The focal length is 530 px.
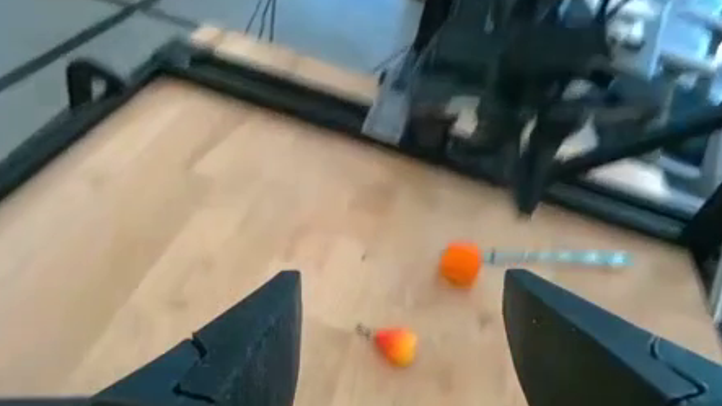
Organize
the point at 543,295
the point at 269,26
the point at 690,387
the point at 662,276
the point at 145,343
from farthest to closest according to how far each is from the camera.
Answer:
the point at 269,26 → the point at 662,276 → the point at 145,343 → the point at 543,295 → the point at 690,387

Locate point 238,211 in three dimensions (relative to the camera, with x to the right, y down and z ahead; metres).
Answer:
(-0.127, 0.008, 0.543)

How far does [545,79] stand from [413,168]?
0.30 meters

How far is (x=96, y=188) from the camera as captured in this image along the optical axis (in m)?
0.52

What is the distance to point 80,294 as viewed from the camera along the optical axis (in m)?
0.43

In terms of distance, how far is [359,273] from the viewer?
518 millimetres

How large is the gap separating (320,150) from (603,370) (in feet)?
1.94

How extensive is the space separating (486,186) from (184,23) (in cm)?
244.7

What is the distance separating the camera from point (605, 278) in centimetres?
59.5

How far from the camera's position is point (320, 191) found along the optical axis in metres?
0.59

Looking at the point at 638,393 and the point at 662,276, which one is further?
the point at 662,276

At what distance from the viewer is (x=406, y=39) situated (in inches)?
123.70

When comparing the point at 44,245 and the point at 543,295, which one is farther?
the point at 44,245

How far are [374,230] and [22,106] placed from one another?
189.5cm

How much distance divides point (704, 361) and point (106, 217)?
1.689 ft

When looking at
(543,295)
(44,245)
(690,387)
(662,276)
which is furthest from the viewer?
(662,276)

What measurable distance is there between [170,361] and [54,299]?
42.4cm

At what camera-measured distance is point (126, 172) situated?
1.792 feet

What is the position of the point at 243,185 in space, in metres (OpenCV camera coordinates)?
(-0.128, -0.020, 0.573)

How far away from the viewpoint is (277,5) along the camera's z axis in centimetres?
309.3

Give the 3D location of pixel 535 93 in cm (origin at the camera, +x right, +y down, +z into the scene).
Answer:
(12.5, -7.9, 38.1)

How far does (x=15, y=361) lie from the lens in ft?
1.24

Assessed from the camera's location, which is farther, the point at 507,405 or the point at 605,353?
the point at 507,405
